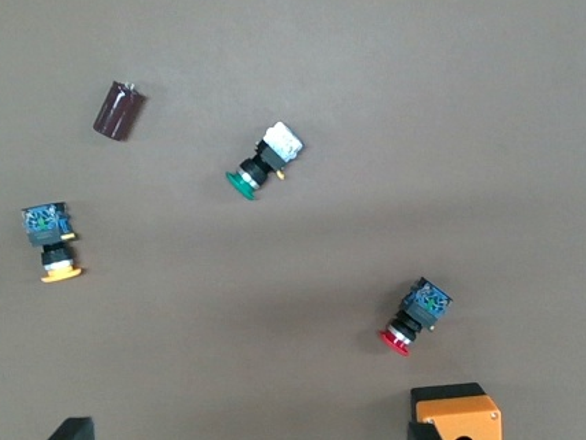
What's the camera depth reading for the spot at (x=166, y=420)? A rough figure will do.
about 23 inches
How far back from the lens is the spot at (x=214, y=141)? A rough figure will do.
about 21 inches
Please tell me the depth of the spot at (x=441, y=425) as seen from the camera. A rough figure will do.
about 21 inches
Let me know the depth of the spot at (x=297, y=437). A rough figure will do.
about 23 inches
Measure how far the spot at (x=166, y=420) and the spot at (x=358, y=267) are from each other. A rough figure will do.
about 11 inches
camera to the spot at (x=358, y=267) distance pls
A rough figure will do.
about 22 inches
